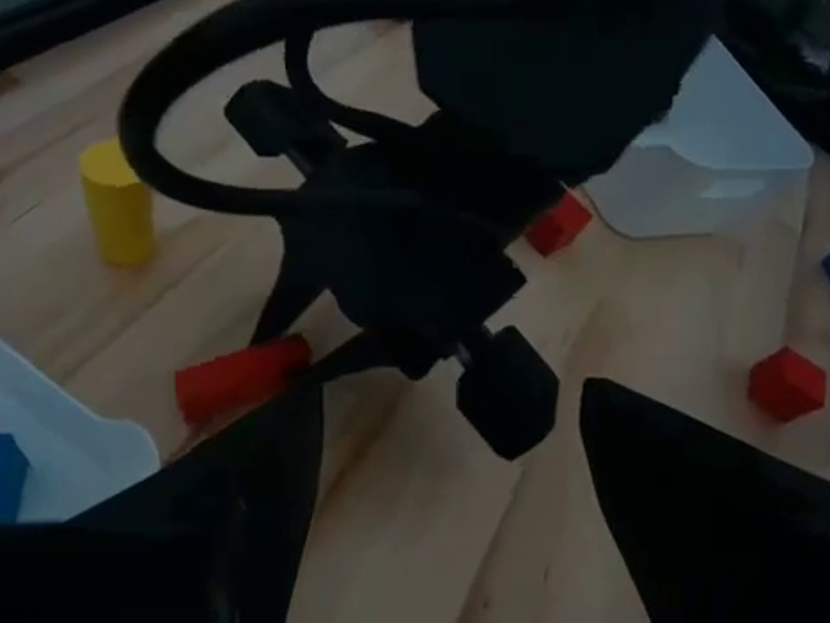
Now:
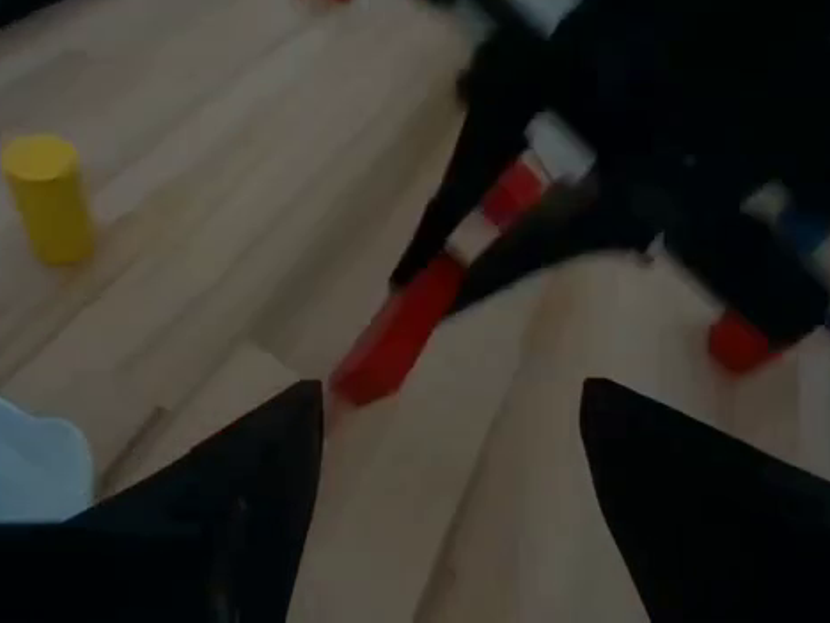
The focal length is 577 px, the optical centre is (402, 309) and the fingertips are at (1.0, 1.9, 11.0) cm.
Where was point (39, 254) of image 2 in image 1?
[105, 255]
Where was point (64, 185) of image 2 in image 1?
[132, 191]
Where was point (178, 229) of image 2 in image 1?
[234, 239]
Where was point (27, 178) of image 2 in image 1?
[99, 182]
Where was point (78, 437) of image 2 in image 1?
[151, 442]
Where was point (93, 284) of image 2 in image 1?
[155, 286]
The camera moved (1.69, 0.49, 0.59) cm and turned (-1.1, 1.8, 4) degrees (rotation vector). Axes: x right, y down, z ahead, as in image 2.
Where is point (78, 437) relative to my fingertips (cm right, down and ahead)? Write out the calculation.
Same point in image 1: (151, 442)
Lens distortion: small
Without the rotation = (151, 442) rotated by (1.1, -1.8, -4) degrees = (140, 450)
Shift in x = 140 - 78 = 62 px
Pixels from centre = 140 - 402 = -262 px
Depth = (focal length * move right - pixels from centre * move ahead) / shift = (577 * 1.69 - (-262) * 0.59) / 62 = (975.13 - (-154.58)) / 62 = 1129.71 / 62 = 18.2 cm
Right of the camera = (x - centre x) * depth / focal length = (78 - 402) * 18.2 / 577 = -10.2 cm
Down from the camera = (y - centre y) * depth / focal length = (437 - 309) * 18.2 / 577 = 4.0 cm
From the fingertips = (right, down, depth) - fingertips = (-10.2, 4.0, 18.2) - (1.0, 1.9, 11.0) = (-11.2, 2.1, 7.2) cm
Would closing now pinch that exact spot? no
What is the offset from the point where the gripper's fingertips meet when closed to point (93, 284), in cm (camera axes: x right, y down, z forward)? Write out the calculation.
Same point in image 1: (155, 286)
Lens distortion: small
Without the rotation = (155, 286) rotated by (1.1, -1.8, -4) degrees = (132, 293)
Shift in x = 132 - 93 = 39 px
Pixels from centre = 132 - 402 = -270 px
Depth = (focal length * move right - pixels from centre * move ahead) / shift = (577 * 1.69 - (-270) * 0.59) / 39 = (975.13 - (-159.3)) / 39 = 1134.43 / 39 = 29.1 cm
Right of the camera ≈ -15.8 cm
Down from the camera ≈ -1.2 cm
From the fingertips = (right, down, depth) - fingertips = (-15.8, -1.2, 29.1) - (1.0, 1.9, 11.0) = (-16.8, -3.1, 18.1) cm
Would closing now pinch that exact spot? no
